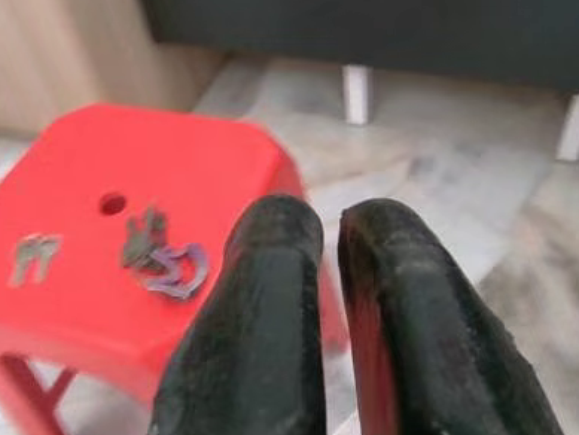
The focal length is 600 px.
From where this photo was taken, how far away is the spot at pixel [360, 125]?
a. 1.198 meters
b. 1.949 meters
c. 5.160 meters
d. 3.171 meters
a
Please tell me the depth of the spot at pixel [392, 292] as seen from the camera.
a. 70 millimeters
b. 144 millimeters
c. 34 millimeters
a
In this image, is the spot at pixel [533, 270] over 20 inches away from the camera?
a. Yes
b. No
a
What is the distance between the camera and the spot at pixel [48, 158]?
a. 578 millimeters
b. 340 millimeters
a
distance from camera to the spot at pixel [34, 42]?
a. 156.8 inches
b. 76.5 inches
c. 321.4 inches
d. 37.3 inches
d
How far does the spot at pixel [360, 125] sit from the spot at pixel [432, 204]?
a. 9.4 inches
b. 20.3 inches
a
